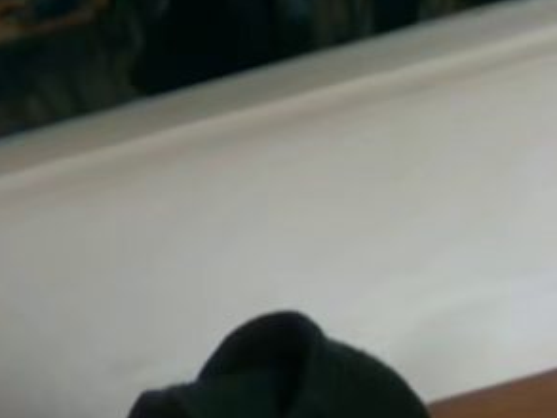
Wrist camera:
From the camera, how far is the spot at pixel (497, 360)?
I'd estimate 0.639 m.
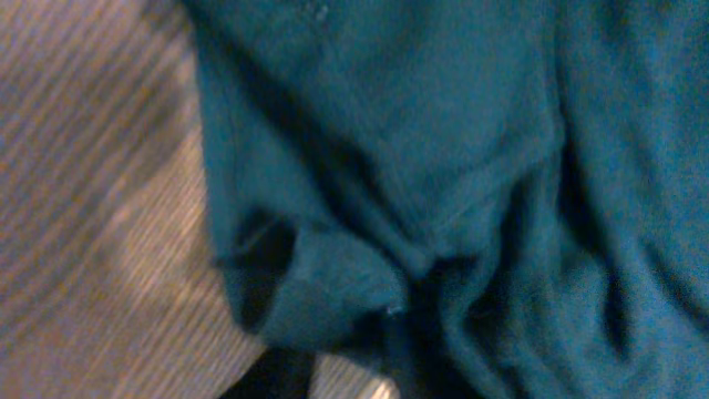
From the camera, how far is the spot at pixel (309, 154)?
I'd estimate 0.102 m.
